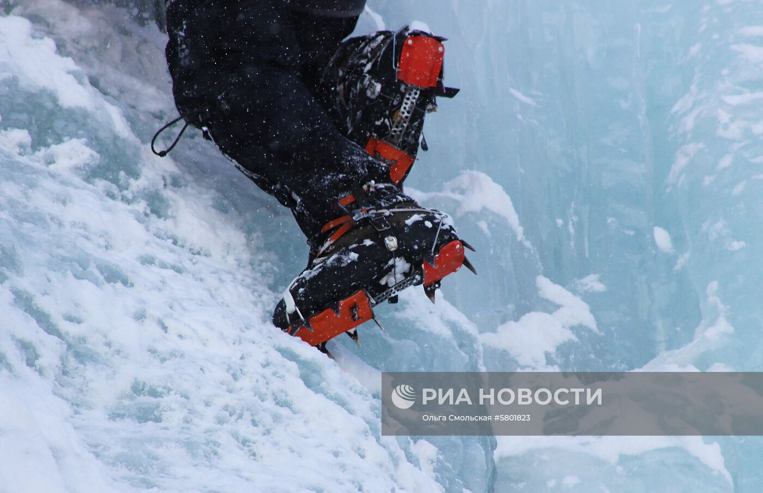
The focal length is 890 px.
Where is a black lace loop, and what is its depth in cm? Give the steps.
Pixel: (179, 134)
Opposite edges: (152, 152), (210, 104)
Size in pixels = sqrt((210 - 152)**2 + (152 - 104)**2) = 75 px
Real size ~ 11.7 cm
Distance = focal length * real size / size in pixels = 890 * 11.7 / 75 = 138.8 cm
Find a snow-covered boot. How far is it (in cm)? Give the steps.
Pixel: (368, 265)
Opposite edges: (276, 324), (446, 214)
Size in pixels = sqrt((446 - 276)**2 + (324 - 214)**2) = 202 px
Real size ~ 27.5 cm
Distance = focal length * real size / size in pixels = 890 * 27.5 / 202 = 121.2 cm
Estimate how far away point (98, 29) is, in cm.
156.1
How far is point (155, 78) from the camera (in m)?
1.613
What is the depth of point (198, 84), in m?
1.321
